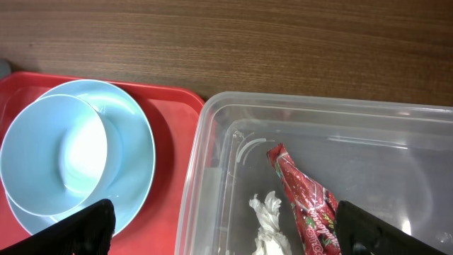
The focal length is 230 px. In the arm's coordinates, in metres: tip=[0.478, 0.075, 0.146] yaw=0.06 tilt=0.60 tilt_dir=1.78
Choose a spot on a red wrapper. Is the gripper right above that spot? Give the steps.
Red wrapper: at (313, 202)
Spot straight below the gripper: (239, 183)
Error right in the picture ≈ 0.070 m
Error up in the picture ≈ -0.015 m
Picture right, in the arm's axes = (cos(yaw), sin(yaw)) = (cos(0.06), sin(0.06)) = (0.998, 0.060)
Picture up, in the arm's axes = (-sin(yaw), cos(yaw)) = (-0.060, 0.998)
Move = error right · picture right + error up · picture up = 0.070 · (0.998, 0.060) + (-0.015) · (-0.060, 0.998) = (0.071, -0.011) m
New position = tip + move = (0.478, 0.075) + (0.071, -0.011) = (0.549, 0.064) m
Length of the move = √(0.071² + (-0.011)²) = 0.072 m
Lined up (within 0.02 m)? 0.072 ≥ 0.02, so no
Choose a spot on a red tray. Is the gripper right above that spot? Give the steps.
Red tray: at (170, 105)
Spot straight below the gripper: (239, 183)
Error right in the picture ≈ -0.079 m
Error up in the picture ≈ 0.087 m
Picture right, in the arm's axes = (cos(yaw), sin(yaw)) = (cos(0.06), sin(0.06)) = (0.998, 0.060)
Picture up, in the arm's axes = (-sin(yaw), cos(yaw)) = (-0.060, 0.998)
Move = error right · picture right + error up · picture up = -0.079 · (0.998, 0.060) + 0.087 · (-0.060, 0.998) = (-0.084, 0.082) m
New position = tip + move = (0.478, 0.075) + (-0.084, 0.082) = (0.394, 0.157) m
Length of the move = √((-0.084)² + 0.082²) = 0.117 m
Lined up (within 0.02 m)? 0.117 ≥ 0.02, so no
